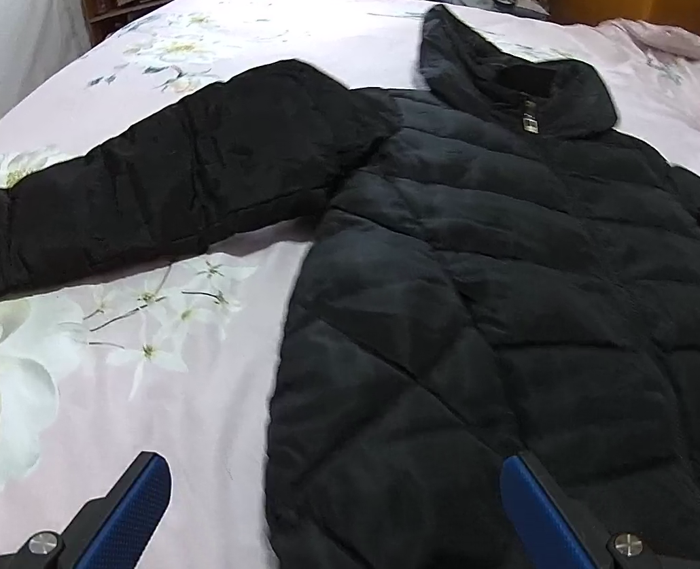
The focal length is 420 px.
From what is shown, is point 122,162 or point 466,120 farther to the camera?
point 466,120

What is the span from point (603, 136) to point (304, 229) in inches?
15.09

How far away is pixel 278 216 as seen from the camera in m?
0.272

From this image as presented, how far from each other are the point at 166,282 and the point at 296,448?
150mm

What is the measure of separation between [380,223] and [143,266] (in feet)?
0.518

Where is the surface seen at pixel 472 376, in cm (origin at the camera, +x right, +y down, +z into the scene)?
(5.8, 4.2, 18.8)

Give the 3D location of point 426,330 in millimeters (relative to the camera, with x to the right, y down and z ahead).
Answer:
(37, 21, 197)

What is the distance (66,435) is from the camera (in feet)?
0.558

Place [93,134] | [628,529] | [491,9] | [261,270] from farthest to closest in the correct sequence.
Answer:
[491,9] > [93,134] > [261,270] > [628,529]

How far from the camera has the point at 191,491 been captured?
0.166 meters

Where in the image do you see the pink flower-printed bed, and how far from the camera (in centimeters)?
(0, 357), 19.2 centimeters

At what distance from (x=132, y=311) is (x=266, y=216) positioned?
105 mm

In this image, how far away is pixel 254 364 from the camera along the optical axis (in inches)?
8.55

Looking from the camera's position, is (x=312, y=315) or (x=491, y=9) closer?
(x=312, y=315)

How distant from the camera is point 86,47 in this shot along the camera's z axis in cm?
126.4

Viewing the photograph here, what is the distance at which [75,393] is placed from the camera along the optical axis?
18.8 cm

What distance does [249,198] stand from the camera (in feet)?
0.876

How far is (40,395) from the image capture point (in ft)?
0.597
